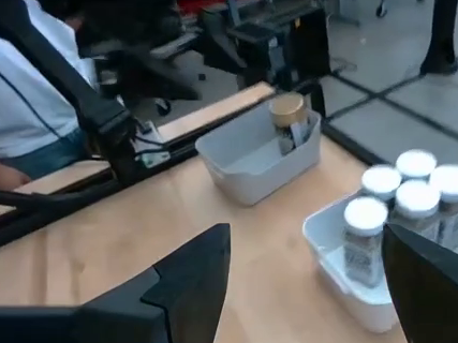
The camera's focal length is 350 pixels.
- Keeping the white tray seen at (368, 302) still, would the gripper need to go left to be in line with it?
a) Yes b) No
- b
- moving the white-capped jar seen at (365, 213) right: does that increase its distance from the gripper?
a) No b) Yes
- b
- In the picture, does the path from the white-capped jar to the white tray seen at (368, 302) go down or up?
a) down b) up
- a
